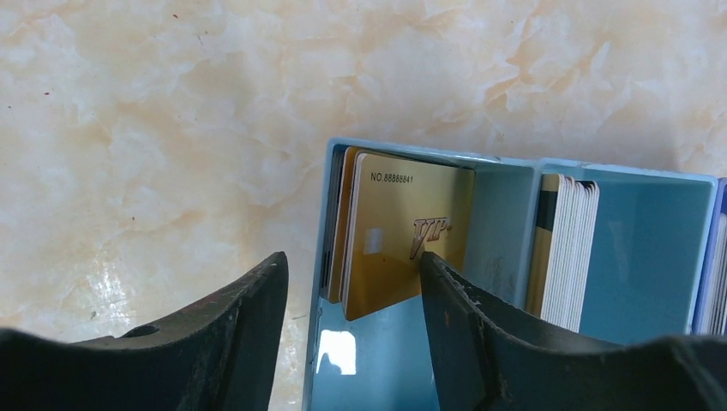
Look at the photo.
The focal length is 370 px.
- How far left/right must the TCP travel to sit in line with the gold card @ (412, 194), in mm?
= 22 right
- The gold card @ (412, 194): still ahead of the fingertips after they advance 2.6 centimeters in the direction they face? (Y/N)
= N.
